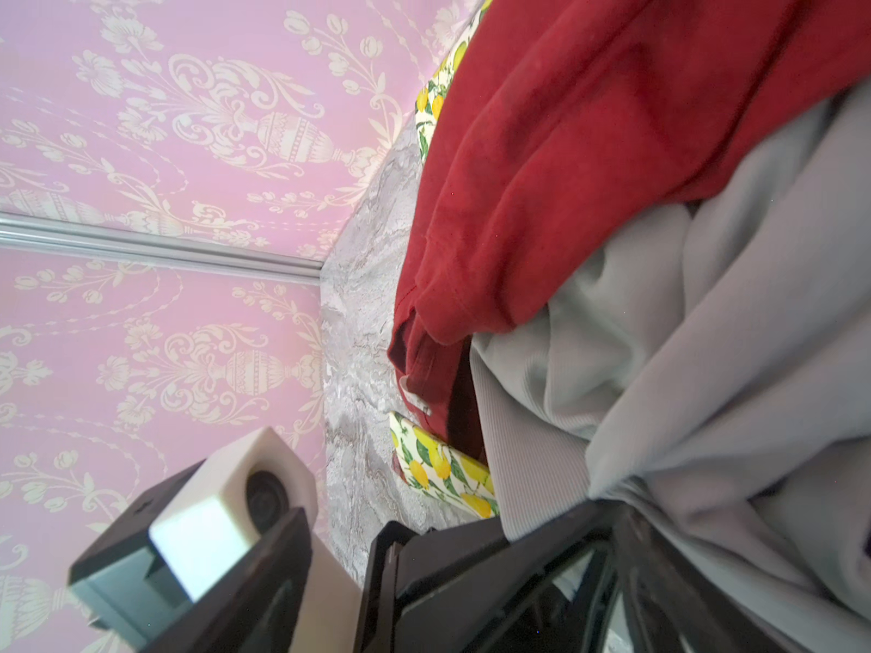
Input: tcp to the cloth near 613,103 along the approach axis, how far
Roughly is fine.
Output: 0.06 meters.
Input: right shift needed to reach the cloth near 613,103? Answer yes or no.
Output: Yes.
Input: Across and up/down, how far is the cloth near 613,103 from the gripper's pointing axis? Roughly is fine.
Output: Right: 0.05 meters, up: 0.09 meters.
